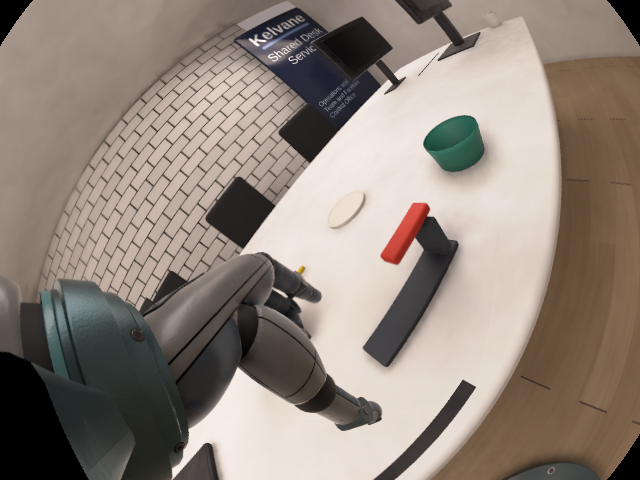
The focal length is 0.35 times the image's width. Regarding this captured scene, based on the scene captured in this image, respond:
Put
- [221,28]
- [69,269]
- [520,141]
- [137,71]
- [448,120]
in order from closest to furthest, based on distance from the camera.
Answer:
1. [520,141]
2. [448,120]
3. [137,71]
4. [69,269]
5. [221,28]

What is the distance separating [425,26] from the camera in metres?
1.618

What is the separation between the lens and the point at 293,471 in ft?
0.586

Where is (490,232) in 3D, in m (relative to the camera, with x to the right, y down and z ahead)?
(0.202, -0.009, 0.214)

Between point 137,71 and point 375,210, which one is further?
point 137,71

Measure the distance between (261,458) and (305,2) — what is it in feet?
14.026

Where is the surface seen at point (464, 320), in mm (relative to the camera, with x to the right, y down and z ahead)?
(145, 81, 184)

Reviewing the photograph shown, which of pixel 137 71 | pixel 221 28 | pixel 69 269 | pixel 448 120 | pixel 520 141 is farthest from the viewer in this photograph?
pixel 221 28

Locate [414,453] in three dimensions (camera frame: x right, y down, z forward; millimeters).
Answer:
(86, 193, 126)

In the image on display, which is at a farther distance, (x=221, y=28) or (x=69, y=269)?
(x=221, y=28)

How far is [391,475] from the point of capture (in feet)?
0.393

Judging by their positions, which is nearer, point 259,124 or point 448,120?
point 448,120

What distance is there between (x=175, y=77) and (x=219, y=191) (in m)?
1.516

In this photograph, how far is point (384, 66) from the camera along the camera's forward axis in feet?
3.138

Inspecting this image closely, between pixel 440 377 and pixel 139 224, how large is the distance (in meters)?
2.608

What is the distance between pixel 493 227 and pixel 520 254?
0.176 ft

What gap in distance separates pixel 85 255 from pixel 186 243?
4.355ft

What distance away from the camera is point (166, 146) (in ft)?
6.026

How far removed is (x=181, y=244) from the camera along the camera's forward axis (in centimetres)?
206.0

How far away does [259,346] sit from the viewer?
7.1 cm

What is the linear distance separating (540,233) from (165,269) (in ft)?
8.712

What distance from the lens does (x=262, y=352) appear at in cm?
7.1

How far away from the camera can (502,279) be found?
0.571ft
